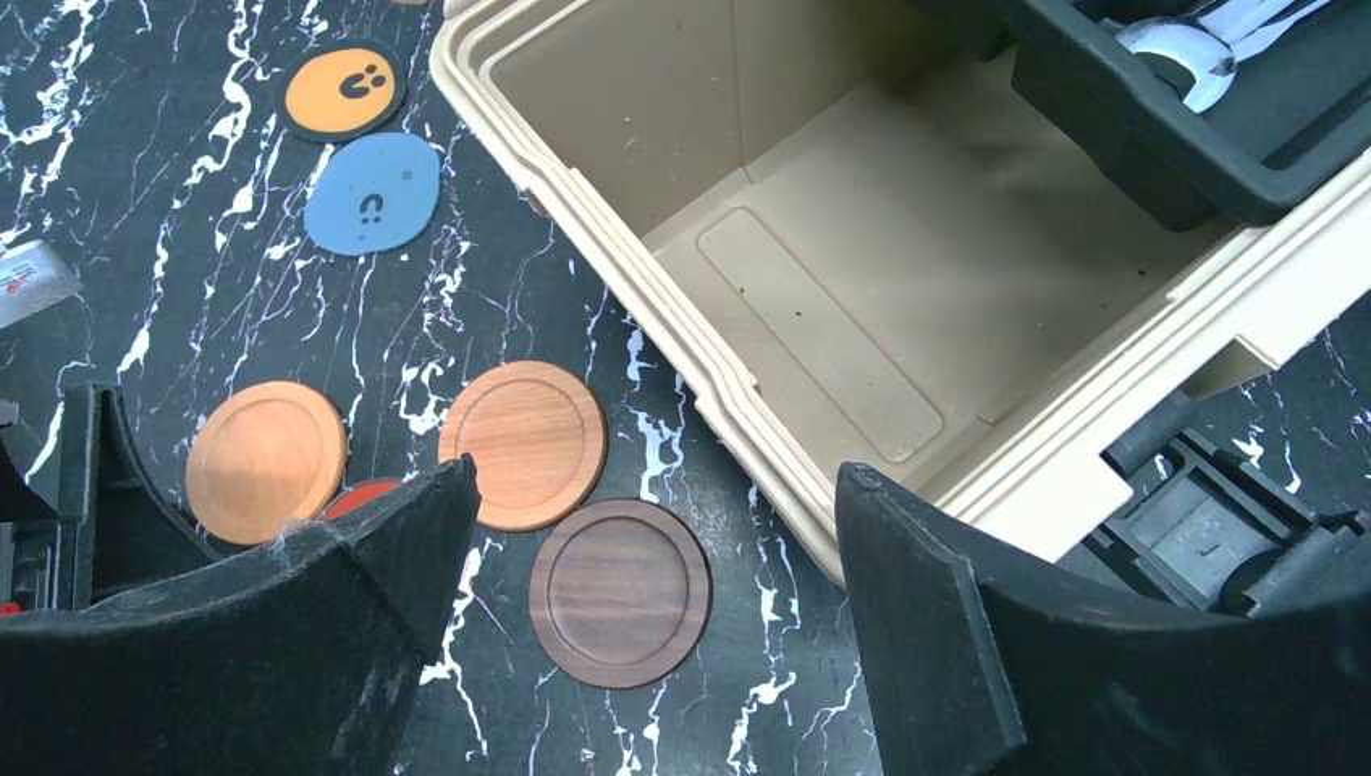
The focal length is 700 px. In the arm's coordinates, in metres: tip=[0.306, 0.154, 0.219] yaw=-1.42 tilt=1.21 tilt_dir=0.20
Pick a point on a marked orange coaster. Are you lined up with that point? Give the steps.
Marked orange coaster: at (526, 416)
Going straight down, the gripper lands at: (724, 567)
Offset right in the picture ≈ -0.100 m
Offset up in the picture ≈ 0.078 m
Picture right, in the arm's axes = (cos(yaw), sin(yaw)) = (cos(-1.42), sin(-1.42)) = (0.150, -0.989)
Picture up, in the arm's axes = (-sin(yaw), cos(yaw)) = (0.989, 0.150)
Move = offset right · picture right + offset up · picture up = -0.100 · (0.150, -0.989) + 0.078 · (0.989, 0.150) = (0.062, 0.111) m
Goal = tip + move = (0.306, 0.154) + (0.062, 0.111) = (0.368, 0.265) m
Distance to move = √(0.062² + 0.111²) = 0.127 m
Lined up (within 0.02 m)? 0.127 ≥ 0.02, so no
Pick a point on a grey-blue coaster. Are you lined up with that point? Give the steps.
Grey-blue coaster: at (374, 202)
Going straight down, the gripper lands at: (724, 567)
Offset right in the picture ≈ -0.205 m
Offset up in the picture ≈ 0.219 m
Picture right, in the arm's axes = (cos(yaw), sin(yaw)) = (cos(-1.42), sin(-1.42)) = (0.150, -0.989)
Picture up, in the arm's axes = (-sin(yaw), cos(yaw)) = (0.989, 0.150)
Move = offset right · picture right + offset up · picture up = -0.205 · (0.150, -0.989) + 0.219 · (0.989, 0.150) = (0.186, 0.236) m
Goal = tip + move = (0.306, 0.154) + (0.186, 0.236) = (0.492, 0.390) m
Distance to move = √(0.186² + 0.236²) = 0.300 m
Lined up (within 0.02 m)? 0.300 ≥ 0.02, so no
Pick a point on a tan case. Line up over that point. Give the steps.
Tan case: at (915, 303)
Going straight down, the gripper lands at: (724, 567)
Offset right in the picture ≈ 0.105 m
Offset up in the picture ≈ 0.132 m
Picture right, in the arm's axes = (cos(yaw), sin(yaw)) = (cos(-1.42), sin(-1.42)) = (0.150, -0.989)
Picture up, in the arm's axes = (-sin(yaw), cos(yaw)) = (0.989, 0.150)
Move = offset right · picture right + offset up · picture up = 0.105 · (0.150, -0.989) + 0.132 · (0.989, 0.150) = (0.146, -0.084) m
Goal = tip + move = (0.306, 0.154) + (0.146, -0.084) = (0.452, 0.070) m
Distance to move = √(0.146² + (-0.084)²) = 0.168 m
Lined up to begin with (within 0.02 m)? 0.168 ≥ 0.02, so no
